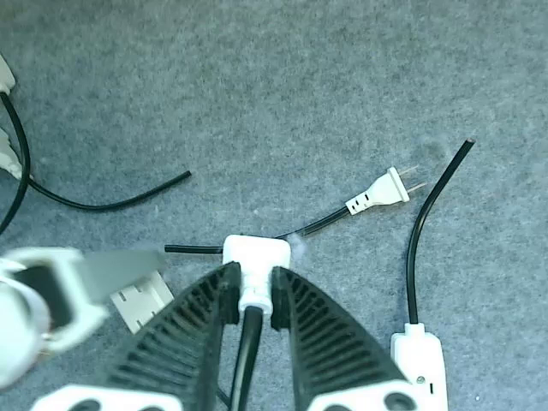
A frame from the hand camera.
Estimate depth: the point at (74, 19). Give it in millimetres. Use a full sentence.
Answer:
The camera sees the point at (74, 19) at a depth of 288 mm.
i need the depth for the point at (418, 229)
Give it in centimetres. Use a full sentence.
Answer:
The z-distance from the camera to the point at (418, 229) is 24.8 cm.
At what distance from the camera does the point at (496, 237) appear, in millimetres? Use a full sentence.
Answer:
From the lens, the point at (496, 237) is about 246 mm away.
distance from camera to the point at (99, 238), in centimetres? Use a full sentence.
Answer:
The z-distance from the camera to the point at (99, 238) is 27.6 cm.
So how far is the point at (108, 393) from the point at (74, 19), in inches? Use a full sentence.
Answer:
Measured in 3D, the distance from the point at (108, 393) to the point at (74, 19) is 11.9 in.
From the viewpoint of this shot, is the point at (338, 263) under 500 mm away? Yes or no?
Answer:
yes
